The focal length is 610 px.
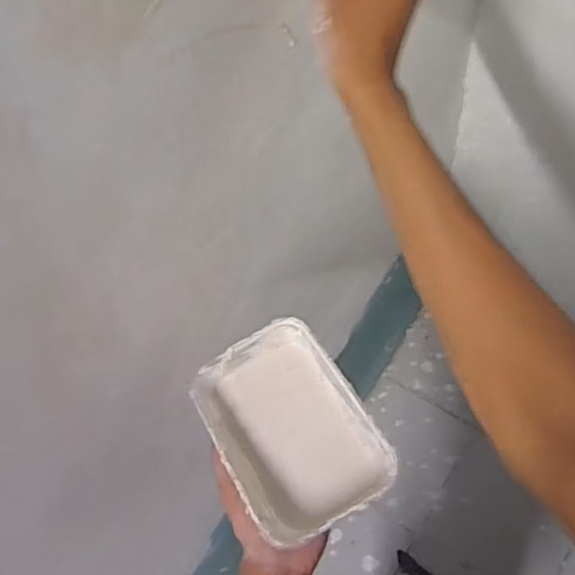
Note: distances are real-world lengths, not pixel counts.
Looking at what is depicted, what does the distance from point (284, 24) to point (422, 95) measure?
49.3cm

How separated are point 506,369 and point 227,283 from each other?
1.003ft

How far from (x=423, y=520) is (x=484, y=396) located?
1217 mm

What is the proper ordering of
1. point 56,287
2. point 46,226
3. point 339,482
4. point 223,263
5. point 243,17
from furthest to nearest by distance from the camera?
point 223,263, point 339,482, point 243,17, point 56,287, point 46,226

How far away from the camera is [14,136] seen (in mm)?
322

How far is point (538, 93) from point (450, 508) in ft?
3.251

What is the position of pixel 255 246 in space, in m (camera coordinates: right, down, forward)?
(-0.033, -0.042, 0.626)

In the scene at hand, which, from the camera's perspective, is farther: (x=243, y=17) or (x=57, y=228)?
(x=243, y=17)

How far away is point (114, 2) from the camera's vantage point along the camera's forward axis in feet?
1.115

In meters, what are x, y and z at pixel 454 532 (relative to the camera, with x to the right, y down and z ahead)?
(0.397, 0.581, 1.455)

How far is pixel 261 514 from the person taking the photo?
492 millimetres

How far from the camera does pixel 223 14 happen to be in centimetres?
42.4

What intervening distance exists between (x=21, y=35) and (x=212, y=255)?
28.2 centimetres

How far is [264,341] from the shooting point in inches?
21.87

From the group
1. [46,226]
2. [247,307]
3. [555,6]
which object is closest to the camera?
[46,226]

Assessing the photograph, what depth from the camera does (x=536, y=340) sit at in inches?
14.51

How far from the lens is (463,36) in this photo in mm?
868

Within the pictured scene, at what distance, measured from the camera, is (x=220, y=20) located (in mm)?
424

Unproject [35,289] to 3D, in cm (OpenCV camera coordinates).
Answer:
(-15.9, 0.1, 38.8)

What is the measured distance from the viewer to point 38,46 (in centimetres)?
31.5

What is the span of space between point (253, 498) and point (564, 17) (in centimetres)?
70.7

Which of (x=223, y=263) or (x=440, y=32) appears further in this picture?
(x=440, y=32)

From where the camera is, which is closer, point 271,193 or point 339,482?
point 339,482
